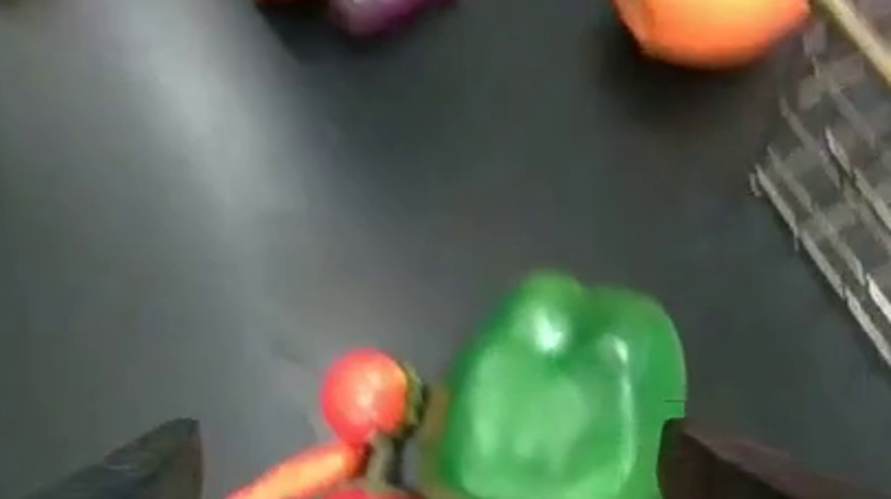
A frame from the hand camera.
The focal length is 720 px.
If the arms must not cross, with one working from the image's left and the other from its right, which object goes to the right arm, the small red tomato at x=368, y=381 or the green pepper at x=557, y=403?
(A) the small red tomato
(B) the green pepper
B
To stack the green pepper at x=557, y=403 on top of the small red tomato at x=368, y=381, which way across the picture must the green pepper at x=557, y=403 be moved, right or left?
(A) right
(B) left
B
